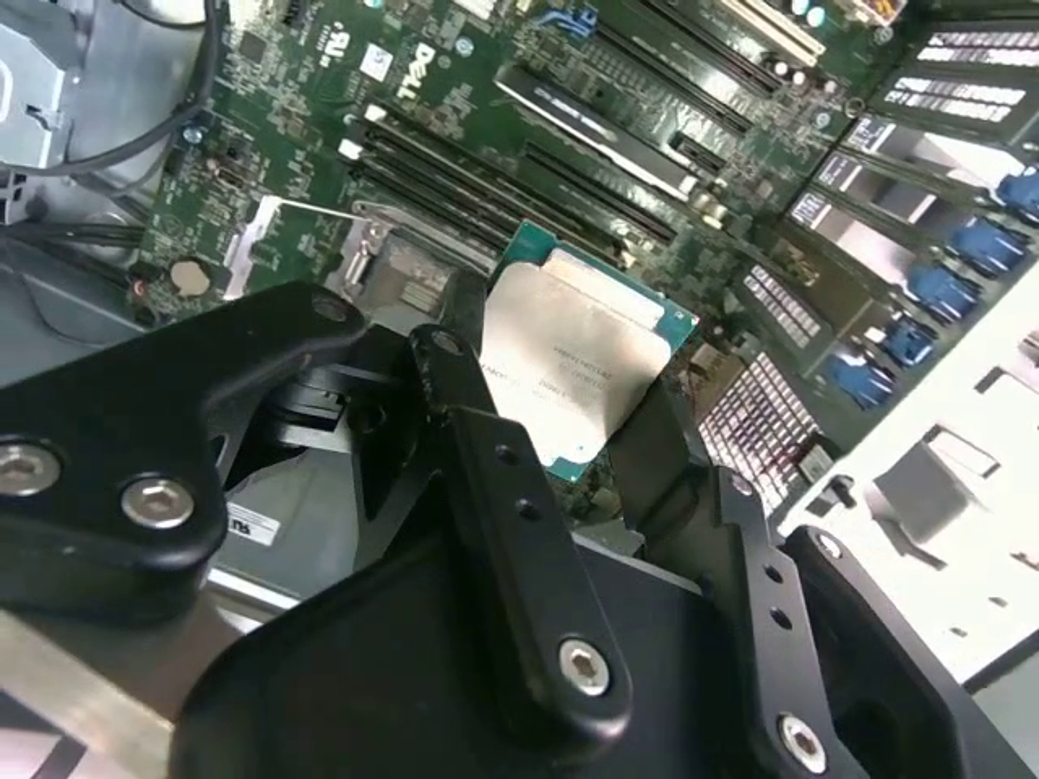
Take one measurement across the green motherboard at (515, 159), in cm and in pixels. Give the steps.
Real size ≈ 33.0 cm
Edge pixels: (169, 159), (822, 159)
Size in pixels = 822 - 169 = 653 px
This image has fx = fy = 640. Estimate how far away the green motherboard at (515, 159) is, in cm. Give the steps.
Depth = focal length * real size / size in pixels = 640 * 33.0 / 653 = 32.3 cm
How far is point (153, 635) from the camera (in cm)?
5.8
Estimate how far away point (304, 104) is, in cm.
31.1
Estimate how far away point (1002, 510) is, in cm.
44.7
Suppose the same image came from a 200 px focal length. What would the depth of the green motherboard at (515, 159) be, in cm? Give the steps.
Depth = focal length * real size / size in pixels = 200 * 33.0 / 653 = 10.1 cm
